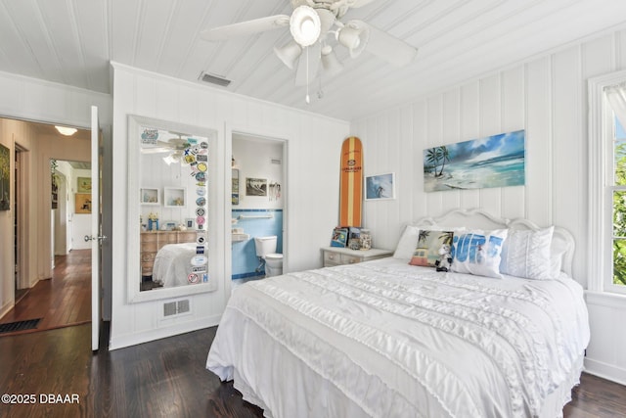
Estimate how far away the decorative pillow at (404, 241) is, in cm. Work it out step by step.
Endpoints: (415, 225), (401, 259)
True size ≈ 38.4 cm
Size in the image = √((415 - 401)² + (259 - 225)²) = 37 px
Focal length ≈ 300 px
Depth = focal length · true size / size in the image = 300 · 38.4 / 37 = 311.4 cm
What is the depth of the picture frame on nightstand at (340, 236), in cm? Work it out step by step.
Endpoints: (339, 226), (339, 247)
True size ≈ 28.2 cm
Size in the image = 247 - 226 = 21 px
Depth = focal length · true size / size in the image = 300 · 28.2 / 21 = 402.9 cm
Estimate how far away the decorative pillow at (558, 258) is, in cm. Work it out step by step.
Endpoints: (561, 235), (553, 277)
True size ≈ 32.7 cm
Size in the image = √((561 - 553)² + (277 - 235)²) = 43 px
Depth = focal length · true size / size in the image = 300 · 32.7 / 43 = 228.1 cm
